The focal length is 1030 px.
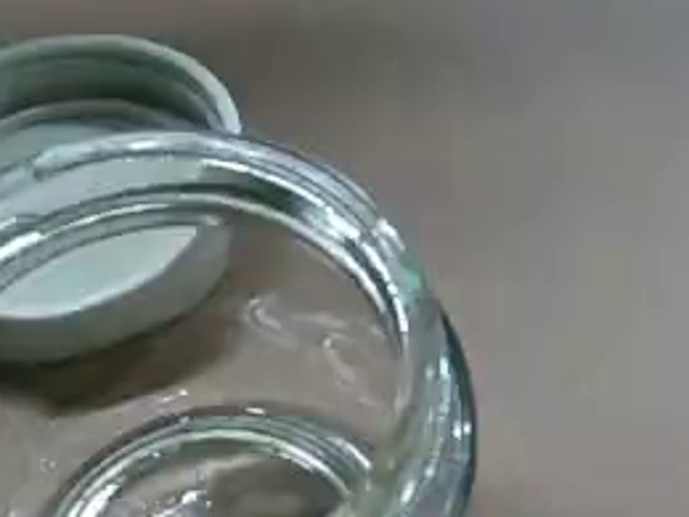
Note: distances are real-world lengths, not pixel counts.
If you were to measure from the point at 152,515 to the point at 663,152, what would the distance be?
138mm

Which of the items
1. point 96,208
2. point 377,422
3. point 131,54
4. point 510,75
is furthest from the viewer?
point 510,75

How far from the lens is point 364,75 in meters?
0.26

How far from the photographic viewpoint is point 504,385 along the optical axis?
0.652 feet

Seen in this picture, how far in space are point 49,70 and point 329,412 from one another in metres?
0.11

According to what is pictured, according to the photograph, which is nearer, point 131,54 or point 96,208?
point 96,208

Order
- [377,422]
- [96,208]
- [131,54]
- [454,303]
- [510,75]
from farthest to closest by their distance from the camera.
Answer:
[510,75], [131,54], [454,303], [377,422], [96,208]

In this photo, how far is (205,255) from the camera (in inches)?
8.03

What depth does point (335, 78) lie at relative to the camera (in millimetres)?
260

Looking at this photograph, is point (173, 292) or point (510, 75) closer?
point (173, 292)

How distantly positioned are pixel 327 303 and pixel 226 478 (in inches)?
1.75

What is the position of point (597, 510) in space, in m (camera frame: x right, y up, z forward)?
(0.044, -0.044, 0.181)

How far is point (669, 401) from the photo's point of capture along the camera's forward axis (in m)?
0.20

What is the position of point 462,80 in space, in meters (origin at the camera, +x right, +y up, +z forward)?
(0.028, 0.043, 0.256)

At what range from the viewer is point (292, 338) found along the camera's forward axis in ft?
0.68

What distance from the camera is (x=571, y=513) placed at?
181 mm

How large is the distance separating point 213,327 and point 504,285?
0.198 ft

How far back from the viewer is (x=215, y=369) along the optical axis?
20.1cm

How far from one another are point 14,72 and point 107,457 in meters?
0.10

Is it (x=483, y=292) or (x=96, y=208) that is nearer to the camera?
(x=96, y=208)

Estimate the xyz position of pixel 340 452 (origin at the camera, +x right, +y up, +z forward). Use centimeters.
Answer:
(-0.1, -3.5, 18.5)

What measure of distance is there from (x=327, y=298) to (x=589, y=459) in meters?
0.06

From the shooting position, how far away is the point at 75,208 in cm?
14.2
